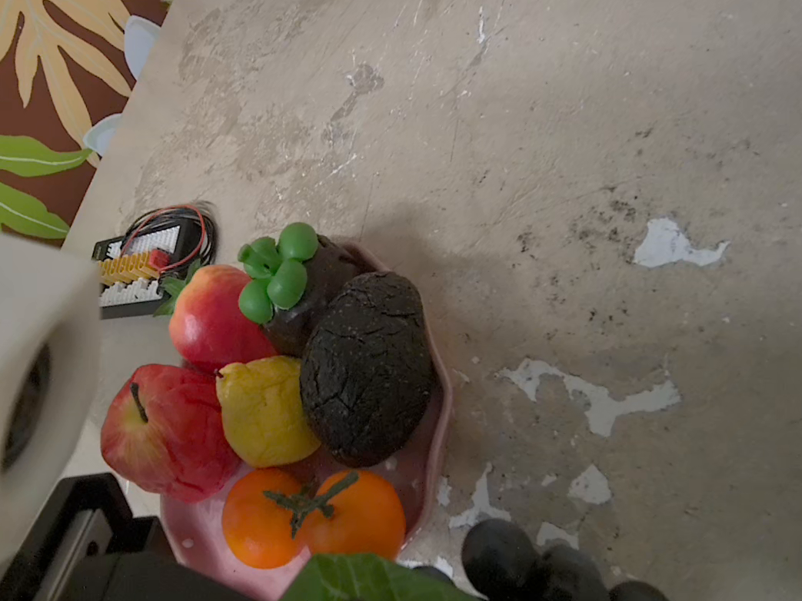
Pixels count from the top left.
[request] Would the bumpy avocado located at (365, 357) make it through a 1 in-wide passage? Reply YES or NO.
[reply] NO.
[request] Which of the pink fruit bowl located at (411, 469) and the bumpy avocado located at (365, 357) is at the greater distance from the camera?
[reply] The pink fruit bowl.
